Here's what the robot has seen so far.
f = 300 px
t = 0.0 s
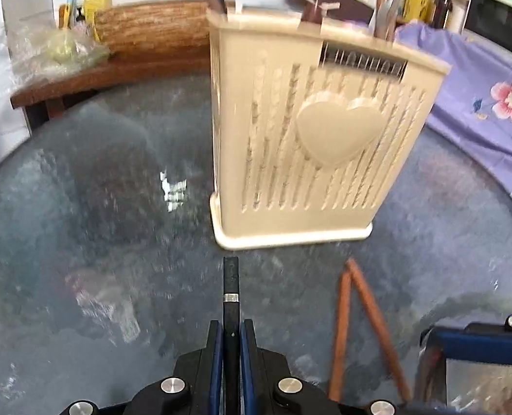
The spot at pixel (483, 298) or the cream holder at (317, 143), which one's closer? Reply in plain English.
Of the spot at pixel (483, 298) and the cream holder at (317, 143), the one nearer the lens is the cream holder at (317, 143).
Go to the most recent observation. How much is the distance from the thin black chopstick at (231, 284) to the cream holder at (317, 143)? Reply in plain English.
The distance of the thin black chopstick at (231, 284) from the cream holder at (317, 143) is about 94 mm.
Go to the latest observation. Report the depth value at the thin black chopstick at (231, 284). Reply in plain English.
Judging by eye, the thin black chopstick at (231, 284) is 124 mm from the camera.
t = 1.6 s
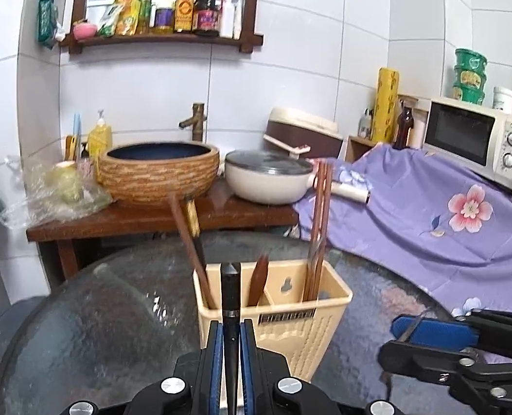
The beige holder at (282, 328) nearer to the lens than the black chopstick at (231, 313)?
no
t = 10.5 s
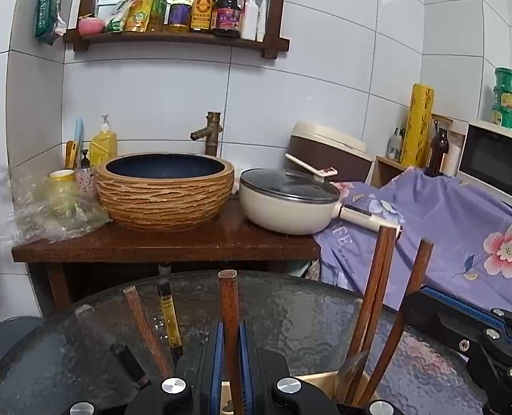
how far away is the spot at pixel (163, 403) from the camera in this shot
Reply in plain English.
The spot at pixel (163, 403) has a depth from the camera of 62 mm.
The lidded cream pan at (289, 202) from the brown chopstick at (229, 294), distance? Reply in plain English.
Measured in 3D, the distance from the lidded cream pan at (289, 202) to the brown chopstick at (229, 294) is 617 mm.
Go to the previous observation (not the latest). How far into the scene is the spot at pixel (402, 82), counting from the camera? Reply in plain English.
The distance between the lens and the spot at pixel (402, 82) is 1235 mm.
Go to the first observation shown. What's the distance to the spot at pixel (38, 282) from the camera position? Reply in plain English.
The spot at pixel (38, 282) sits 175 mm from the camera.
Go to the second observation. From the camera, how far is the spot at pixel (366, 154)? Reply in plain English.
The depth of the spot at pixel (366, 154) is 1218 mm.
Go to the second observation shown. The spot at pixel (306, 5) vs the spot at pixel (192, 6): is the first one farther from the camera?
yes
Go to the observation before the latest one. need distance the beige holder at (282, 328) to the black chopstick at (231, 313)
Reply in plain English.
Going straight from the beige holder at (282, 328) to the black chopstick at (231, 313) covers 157 mm.
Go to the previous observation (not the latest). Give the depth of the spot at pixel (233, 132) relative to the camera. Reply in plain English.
Measured from the camera, the spot at pixel (233, 132) is 1212 mm away.
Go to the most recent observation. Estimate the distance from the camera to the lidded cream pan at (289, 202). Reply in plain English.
The scene depth at the lidded cream pan at (289, 202) is 720 mm.
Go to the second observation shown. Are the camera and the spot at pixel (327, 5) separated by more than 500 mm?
yes
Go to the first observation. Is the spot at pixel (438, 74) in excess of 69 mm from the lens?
yes
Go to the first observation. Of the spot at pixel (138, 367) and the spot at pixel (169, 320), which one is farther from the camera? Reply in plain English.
Of the spot at pixel (169, 320) and the spot at pixel (138, 367), the one sitting further away is the spot at pixel (169, 320).
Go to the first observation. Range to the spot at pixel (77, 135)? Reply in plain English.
The spot at pixel (77, 135) lies at roughly 334 mm from the camera.
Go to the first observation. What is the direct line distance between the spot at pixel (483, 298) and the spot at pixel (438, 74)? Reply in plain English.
The spot at pixel (483, 298) and the spot at pixel (438, 74) are 204 mm apart.
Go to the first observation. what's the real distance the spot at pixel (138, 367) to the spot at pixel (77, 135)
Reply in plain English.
As the crow flies, the spot at pixel (138, 367) to the spot at pixel (77, 135) is 315 mm.
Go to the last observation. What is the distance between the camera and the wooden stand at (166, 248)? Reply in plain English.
The estimated depth of the wooden stand at (166, 248) from the camera is 647 mm.
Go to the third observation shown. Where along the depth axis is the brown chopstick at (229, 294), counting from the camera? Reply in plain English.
The brown chopstick at (229, 294) lies at roughly 112 mm from the camera.
